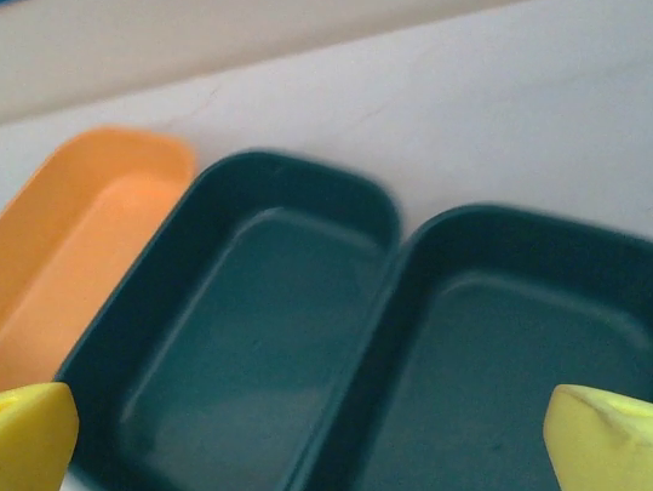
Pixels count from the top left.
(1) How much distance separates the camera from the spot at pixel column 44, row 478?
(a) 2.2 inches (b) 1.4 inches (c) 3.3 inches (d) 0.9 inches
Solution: (c)
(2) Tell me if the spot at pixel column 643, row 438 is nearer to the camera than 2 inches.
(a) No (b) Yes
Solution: (a)
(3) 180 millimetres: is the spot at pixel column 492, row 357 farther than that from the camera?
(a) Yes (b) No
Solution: (a)
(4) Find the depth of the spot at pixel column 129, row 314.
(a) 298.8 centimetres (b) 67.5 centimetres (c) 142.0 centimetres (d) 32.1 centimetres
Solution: (d)
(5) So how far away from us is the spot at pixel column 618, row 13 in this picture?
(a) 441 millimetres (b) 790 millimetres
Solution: (a)
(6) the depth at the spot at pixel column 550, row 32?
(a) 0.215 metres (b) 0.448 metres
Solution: (b)
